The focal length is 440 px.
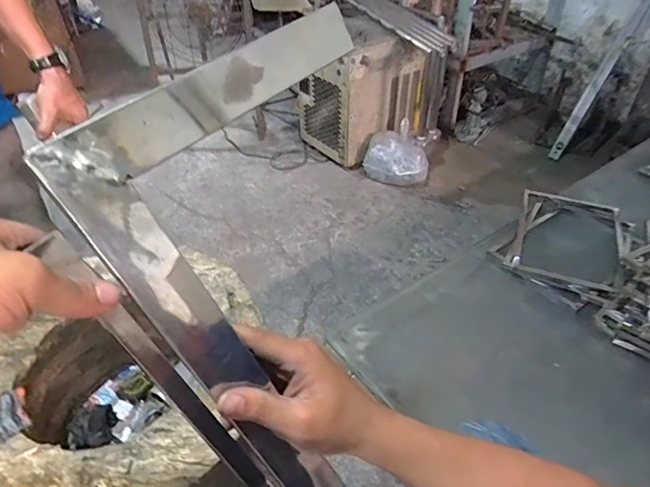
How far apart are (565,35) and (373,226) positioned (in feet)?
3.94

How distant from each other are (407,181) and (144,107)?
99.6cm

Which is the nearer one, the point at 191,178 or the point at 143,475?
the point at 143,475

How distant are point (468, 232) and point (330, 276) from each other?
0.55m

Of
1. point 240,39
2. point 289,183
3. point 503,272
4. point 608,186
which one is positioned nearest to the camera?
point 503,272

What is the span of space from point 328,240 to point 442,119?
0.87 metres

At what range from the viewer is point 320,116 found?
6.033 ft

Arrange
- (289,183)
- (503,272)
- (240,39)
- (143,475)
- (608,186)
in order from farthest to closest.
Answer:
1. (240,39)
2. (289,183)
3. (608,186)
4. (503,272)
5. (143,475)

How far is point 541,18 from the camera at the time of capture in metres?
1.95

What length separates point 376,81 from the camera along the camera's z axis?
1.67m

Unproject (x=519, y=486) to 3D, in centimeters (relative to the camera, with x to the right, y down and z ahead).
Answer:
(15.7, 19.7, 35.6)

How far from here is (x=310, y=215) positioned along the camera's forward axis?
1655 millimetres

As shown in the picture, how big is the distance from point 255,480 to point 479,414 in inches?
27.58

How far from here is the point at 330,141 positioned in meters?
1.85

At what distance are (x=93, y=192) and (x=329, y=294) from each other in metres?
1.12

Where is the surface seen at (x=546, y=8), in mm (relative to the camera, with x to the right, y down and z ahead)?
(971, -1033, 1928)

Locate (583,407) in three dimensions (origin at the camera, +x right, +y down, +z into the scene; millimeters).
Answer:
(519, 329, 881)

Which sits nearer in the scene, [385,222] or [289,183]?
[385,222]

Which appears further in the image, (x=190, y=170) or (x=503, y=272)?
(x=190, y=170)

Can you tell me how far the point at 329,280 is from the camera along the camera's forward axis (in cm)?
140.4

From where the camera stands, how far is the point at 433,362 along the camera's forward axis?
0.96 metres

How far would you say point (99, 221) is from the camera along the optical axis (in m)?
0.26

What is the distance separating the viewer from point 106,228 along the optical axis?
25.8cm
